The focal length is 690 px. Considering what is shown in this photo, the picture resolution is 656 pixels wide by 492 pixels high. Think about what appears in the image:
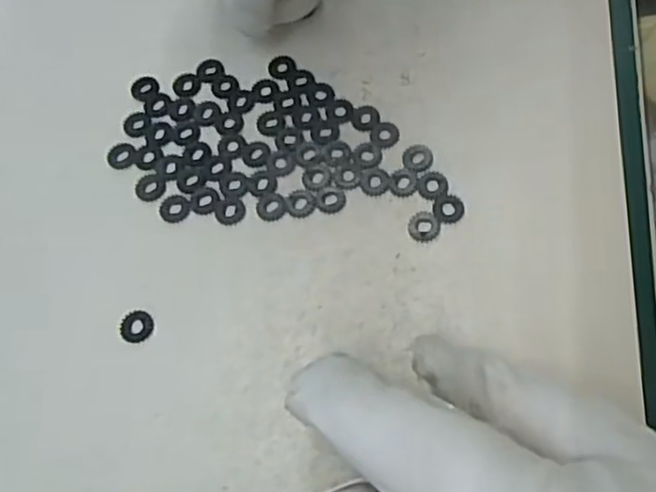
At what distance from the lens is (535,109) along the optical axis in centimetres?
24.1

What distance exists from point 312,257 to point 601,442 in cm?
10.9

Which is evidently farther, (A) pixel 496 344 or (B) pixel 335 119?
(B) pixel 335 119

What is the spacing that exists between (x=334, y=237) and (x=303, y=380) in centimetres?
6.0

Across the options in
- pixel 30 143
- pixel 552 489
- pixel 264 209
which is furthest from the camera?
pixel 30 143

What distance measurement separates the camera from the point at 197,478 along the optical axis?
21.7cm

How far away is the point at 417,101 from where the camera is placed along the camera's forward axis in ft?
0.830

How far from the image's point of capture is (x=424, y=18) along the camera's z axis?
0.266 m

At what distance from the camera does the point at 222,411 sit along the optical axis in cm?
22.3

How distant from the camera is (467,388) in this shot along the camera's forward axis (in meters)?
0.190

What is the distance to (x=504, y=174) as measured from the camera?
0.233m

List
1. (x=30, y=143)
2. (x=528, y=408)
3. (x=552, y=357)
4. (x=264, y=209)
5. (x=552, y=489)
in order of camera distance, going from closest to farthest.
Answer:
(x=552, y=489) < (x=528, y=408) < (x=552, y=357) < (x=264, y=209) < (x=30, y=143)

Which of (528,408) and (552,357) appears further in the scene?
(552,357)

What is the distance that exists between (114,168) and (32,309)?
0.057 meters

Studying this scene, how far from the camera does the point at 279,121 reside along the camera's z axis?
259 mm

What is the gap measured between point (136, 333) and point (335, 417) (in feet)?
0.285

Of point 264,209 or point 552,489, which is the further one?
point 264,209

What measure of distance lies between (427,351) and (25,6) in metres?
0.232

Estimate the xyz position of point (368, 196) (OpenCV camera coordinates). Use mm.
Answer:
(14, -18, 243)

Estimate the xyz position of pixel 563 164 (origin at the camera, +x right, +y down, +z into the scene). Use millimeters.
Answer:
(81, -28, 229)

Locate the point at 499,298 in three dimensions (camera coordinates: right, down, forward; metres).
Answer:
(0.055, 0.017, 0.220)

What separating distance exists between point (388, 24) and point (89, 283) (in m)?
0.147

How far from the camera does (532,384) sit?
0.190m
